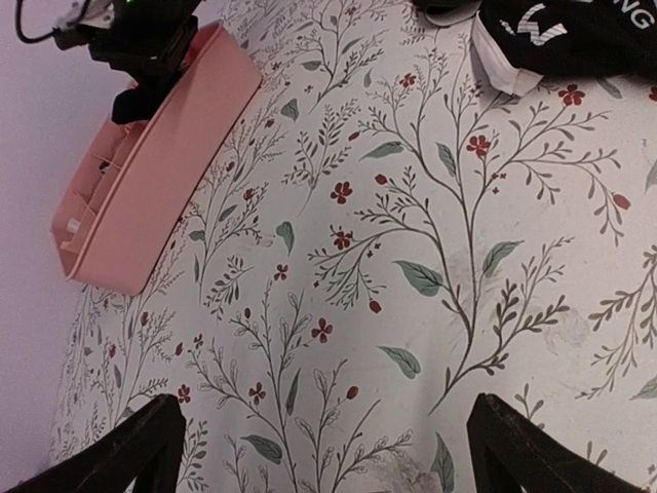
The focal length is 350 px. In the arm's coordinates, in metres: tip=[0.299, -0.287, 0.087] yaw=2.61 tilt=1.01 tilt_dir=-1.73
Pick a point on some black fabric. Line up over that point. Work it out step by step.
Black fabric: pixel (580, 50)
Spot straight below the gripper: (412, 409)
Offset right in the image ≈ 0.146 m
Offset up in the image ≈ 0.178 m
Image right, in the arm's axes = (cos(yaw), sin(yaw)) = (cos(2.61), sin(2.61)) = (-0.862, 0.507)
Image up, in the arm's axes = (-sin(yaw), cos(yaw)) = (-0.507, -0.862)
Move = offset right × image right + offset up × image up = 0.146 × (-0.862, 0.507) + 0.178 × (-0.507, -0.862) = (-0.216, -0.079) m
Target = tip + move = (0.299, -0.287) + (-0.216, -0.079) = (0.083, -0.366) m
Distance to move = √((-0.216)² + (-0.079)²) = 0.230 m
Lined up before moving (within 0.02 m)? 0.230 ≥ 0.02, so no
